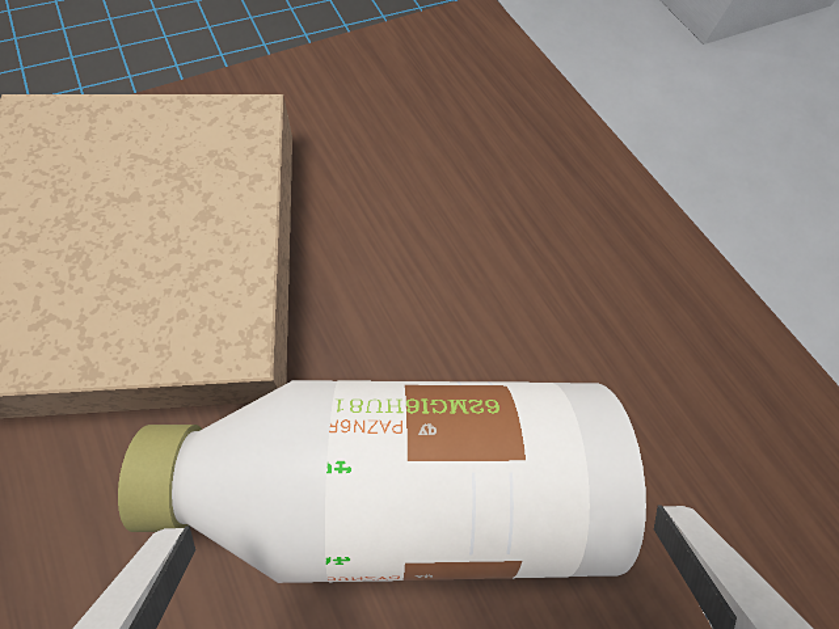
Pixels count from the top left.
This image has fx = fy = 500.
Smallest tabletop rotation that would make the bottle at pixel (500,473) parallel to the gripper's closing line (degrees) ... 1°
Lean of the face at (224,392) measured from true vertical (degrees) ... 0°
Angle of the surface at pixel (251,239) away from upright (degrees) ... 90°
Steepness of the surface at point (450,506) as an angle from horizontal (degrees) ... 22°
